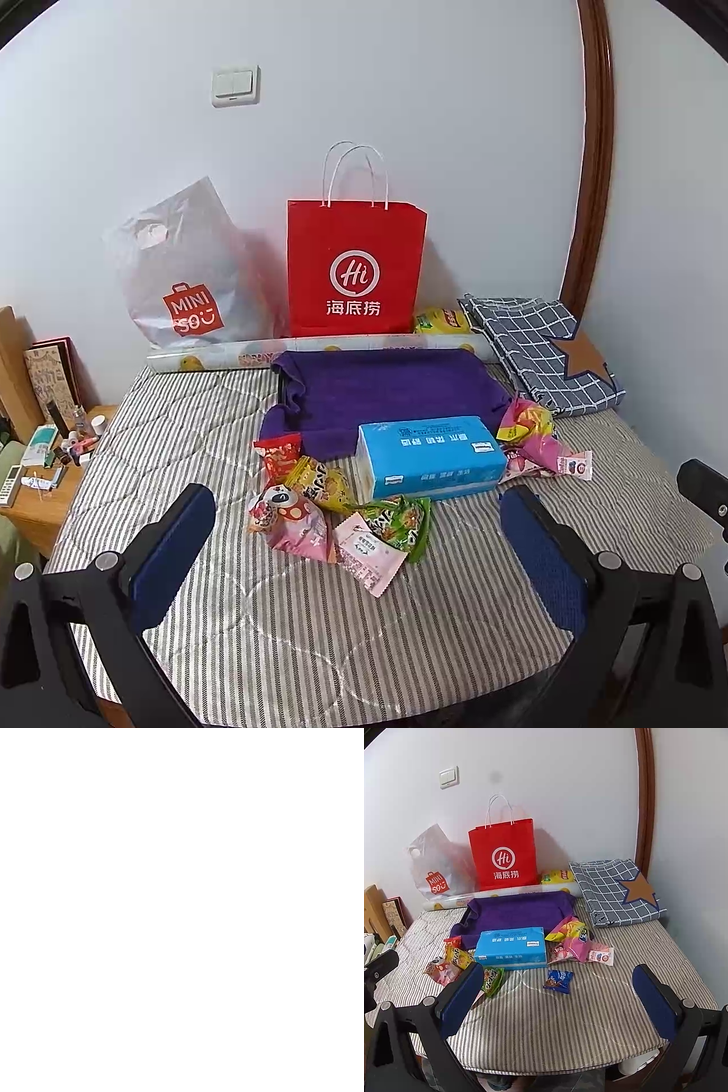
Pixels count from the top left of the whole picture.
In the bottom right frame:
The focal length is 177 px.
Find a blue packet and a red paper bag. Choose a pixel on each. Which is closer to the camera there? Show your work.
Blue packet: at (559, 981), depth ≈ 33.3 cm
Red paper bag: at (505, 856), depth ≈ 57.8 cm
Compare the depths: 33.3 < 57.8
Answer: blue packet
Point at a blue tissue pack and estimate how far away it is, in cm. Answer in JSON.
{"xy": [511, 948], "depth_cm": 35.6}
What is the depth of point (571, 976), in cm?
35.2
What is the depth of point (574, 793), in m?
0.572
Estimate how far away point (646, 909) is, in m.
0.513
